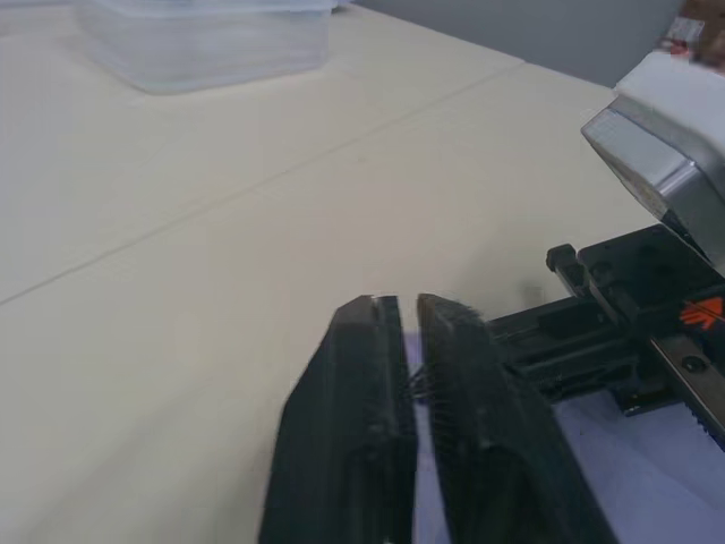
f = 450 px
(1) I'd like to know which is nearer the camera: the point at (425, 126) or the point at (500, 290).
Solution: Depth-wise, of the point at (425, 126) and the point at (500, 290), the nearer is the point at (500, 290).
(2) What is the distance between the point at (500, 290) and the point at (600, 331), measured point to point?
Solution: The straight-line distance between the point at (500, 290) and the point at (600, 331) is 9.5 centimetres.
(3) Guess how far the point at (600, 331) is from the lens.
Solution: Looking through the camera, the point at (600, 331) is about 13.4 centimetres away.
